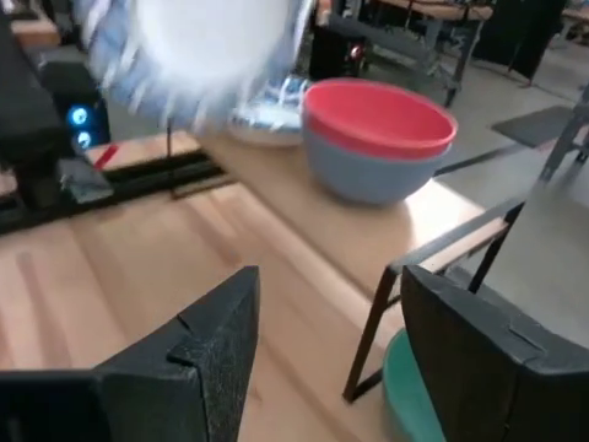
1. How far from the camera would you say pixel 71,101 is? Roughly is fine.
around 173cm
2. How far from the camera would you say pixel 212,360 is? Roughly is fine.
around 7cm
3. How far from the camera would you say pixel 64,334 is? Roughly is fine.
around 42cm
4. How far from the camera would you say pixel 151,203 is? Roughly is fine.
around 62cm
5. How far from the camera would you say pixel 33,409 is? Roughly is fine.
around 4cm
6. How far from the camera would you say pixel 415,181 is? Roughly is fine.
around 36cm
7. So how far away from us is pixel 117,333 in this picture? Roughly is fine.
around 43cm
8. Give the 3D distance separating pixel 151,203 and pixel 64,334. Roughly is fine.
around 25cm
